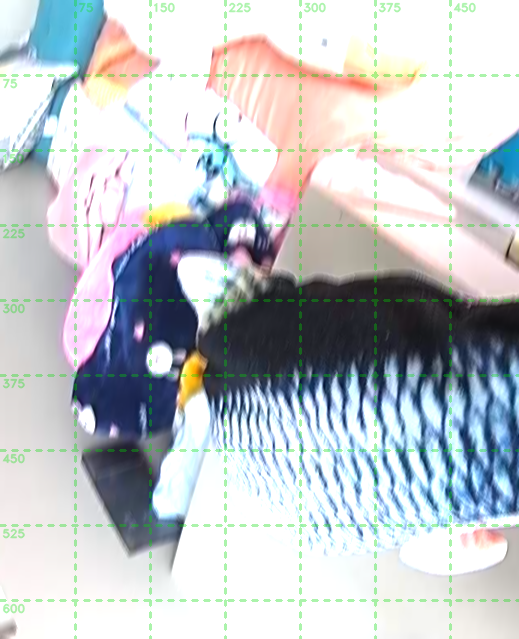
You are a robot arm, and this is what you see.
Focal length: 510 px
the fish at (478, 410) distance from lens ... 8.0 centimeters
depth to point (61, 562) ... 53.7 centimeters
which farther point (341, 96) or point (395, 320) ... Point (341, 96)
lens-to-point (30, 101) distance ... 142.1 centimeters
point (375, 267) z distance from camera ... 29.7 centimeters
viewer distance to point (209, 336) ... 13.3 centimeters
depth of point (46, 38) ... 144.6 centimeters
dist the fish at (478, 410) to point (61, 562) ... 60.5 centimeters
